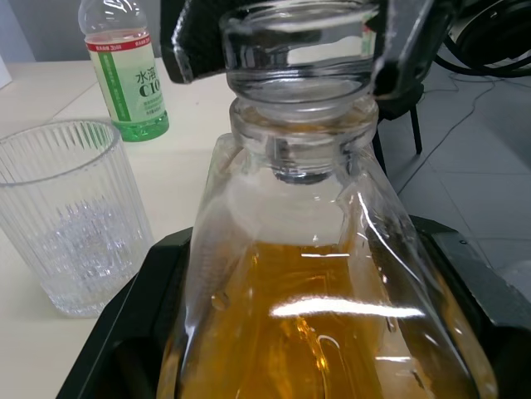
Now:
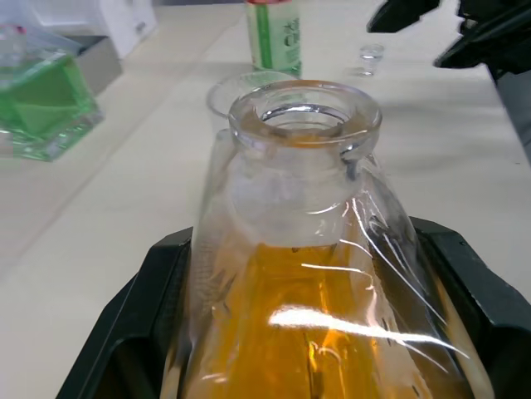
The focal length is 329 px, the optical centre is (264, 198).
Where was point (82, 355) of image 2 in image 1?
on the gripper
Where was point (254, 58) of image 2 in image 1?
[109, 111]
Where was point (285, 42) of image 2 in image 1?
[141, 93]
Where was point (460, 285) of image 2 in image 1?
on the gripper
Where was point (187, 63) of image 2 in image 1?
[39, 121]
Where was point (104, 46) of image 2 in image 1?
out of view
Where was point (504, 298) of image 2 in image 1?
on the gripper
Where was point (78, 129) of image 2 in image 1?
out of view
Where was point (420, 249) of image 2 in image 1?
on the gripper
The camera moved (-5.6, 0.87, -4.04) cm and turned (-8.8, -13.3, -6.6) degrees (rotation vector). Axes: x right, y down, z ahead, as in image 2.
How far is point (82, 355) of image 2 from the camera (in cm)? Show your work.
In image 1: it moves with the camera, so can't triangulate
Depth by eye: about 5.5 cm
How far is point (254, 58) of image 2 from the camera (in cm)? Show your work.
In image 1: (109, 111)
Lens distortion: small
Without the rotation = (109, 111) rotated by (8.8, 13.3, 6.6) degrees = (202, 50)
Parallax in x = 202 - 254 = -52 px
Pixels from centre = 202 - 264 = -62 px
Depth = (focal length * move right - pixels from centre * move ahead) / parallax = (329 * (-5.6) - (-62) * (-4.04)) / (-52) = (-1842.4 - 250.48) / (-52) = -2092.88 / (-52) = 40.2 cm
